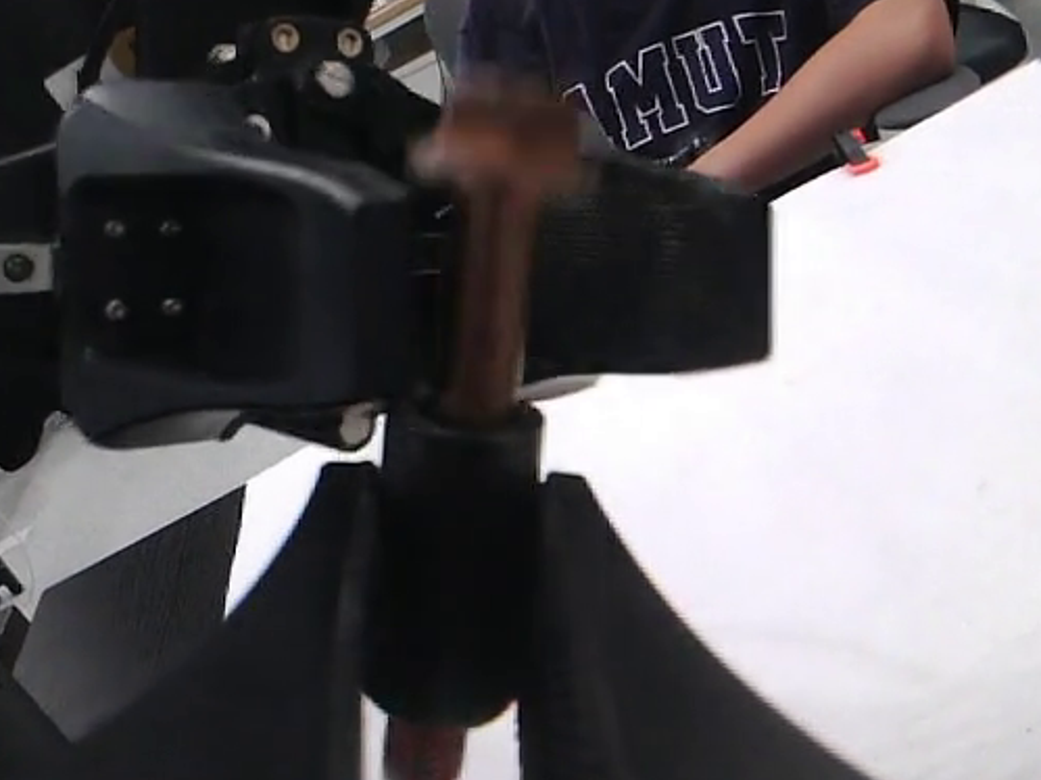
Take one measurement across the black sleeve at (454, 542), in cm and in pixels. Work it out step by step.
True span ~ 3.2 cm
Edge pixels: (440, 725), (463, 427)
Apparent span = sqrt((463 - 440)**2 + (725 - 427)**2) = 299 px
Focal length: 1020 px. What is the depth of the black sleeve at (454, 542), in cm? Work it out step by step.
Distance = focal length * true span / apparent span = 1020 * 3.2 / 299 = 10.9 cm
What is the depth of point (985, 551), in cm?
37.6
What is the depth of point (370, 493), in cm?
11.0
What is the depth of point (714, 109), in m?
0.99
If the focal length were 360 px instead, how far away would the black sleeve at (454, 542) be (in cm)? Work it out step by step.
Distance = focal length * true span / apparent span = 360 * 3.2 / 299 = 3.9 cm
